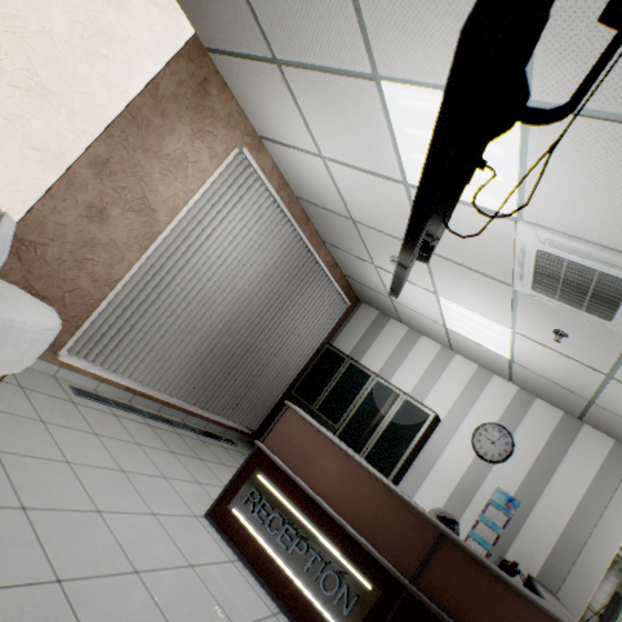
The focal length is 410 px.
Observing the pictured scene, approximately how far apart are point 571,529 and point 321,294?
468 cm

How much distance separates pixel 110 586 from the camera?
2148 millimetres

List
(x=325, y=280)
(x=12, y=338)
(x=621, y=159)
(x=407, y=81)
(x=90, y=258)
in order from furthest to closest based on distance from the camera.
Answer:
(x=325, y=280) > (x=90, y=258) > (x=12, y=338) > (x=407, y=81) > (x=621, y=159)

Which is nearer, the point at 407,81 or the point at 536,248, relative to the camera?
the point at 407,81

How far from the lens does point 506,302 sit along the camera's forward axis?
4139 millimetres

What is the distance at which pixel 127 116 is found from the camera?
11.9 feet

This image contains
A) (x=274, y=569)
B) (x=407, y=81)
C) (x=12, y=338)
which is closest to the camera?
(x=407, y=81)

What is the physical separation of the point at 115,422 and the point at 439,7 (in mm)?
4220

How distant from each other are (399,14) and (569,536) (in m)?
6.05

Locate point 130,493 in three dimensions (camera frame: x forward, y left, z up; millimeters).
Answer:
(3117, 1340, -1366)

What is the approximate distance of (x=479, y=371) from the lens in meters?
6.47

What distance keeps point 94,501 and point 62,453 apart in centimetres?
50

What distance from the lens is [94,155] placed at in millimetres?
3585

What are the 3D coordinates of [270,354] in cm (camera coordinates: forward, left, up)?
(645, 62, -67)

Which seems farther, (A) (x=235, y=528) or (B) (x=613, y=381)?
(B) (x=613, y=381)

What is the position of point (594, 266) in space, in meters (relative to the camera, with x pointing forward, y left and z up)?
(2.77, -1.95, 0.31)

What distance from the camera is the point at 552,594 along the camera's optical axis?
4526 millimetres

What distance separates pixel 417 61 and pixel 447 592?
3.34 meters

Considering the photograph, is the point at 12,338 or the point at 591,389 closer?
the point at 12,338

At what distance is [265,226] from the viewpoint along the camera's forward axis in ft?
16.9

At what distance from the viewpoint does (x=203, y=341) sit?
525cm

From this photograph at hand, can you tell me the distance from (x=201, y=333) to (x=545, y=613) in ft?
13.9

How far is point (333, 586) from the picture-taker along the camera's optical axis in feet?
9.58
